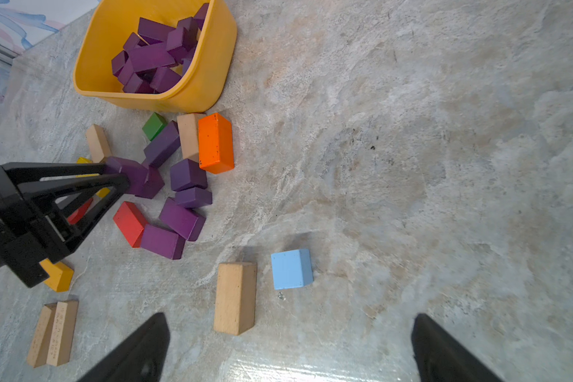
1. Jaw opening for the red block seen at (129, 223)?
A. 37 millimeters B. 5 millimeters C. 10 millimeters D. 19 millimeters
A. 37 millimeters
2. need distance the purple brick seen at (131, 173) to the red block seen at (129, 223)
A. 17 millimeters B. 158 millimeters C. 75 millimeters D. 35 millimeters
C. 75 millimeters
3. What depth would a depth sensor at the camera report for the red block seen at (129, 223)?
A. 57 millimeters B. 195 millimeters C. 359 millimeters D. 106 millimeters
C. 359 millimeters
